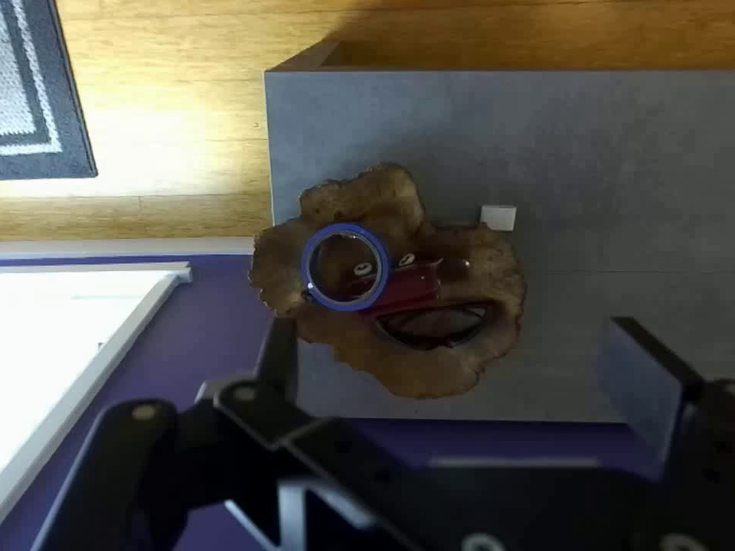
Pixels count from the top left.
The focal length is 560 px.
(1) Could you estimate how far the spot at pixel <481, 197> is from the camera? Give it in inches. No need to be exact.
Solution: The depth is 25 in.
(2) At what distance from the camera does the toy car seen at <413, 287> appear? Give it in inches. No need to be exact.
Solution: Estimated at 25 in.
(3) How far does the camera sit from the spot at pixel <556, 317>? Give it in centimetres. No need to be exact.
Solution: About 70 cm.
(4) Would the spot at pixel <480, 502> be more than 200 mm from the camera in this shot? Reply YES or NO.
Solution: NO
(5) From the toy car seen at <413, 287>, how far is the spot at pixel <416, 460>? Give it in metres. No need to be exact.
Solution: roughly 0.25 m
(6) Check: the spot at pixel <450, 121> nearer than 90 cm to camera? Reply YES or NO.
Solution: YES
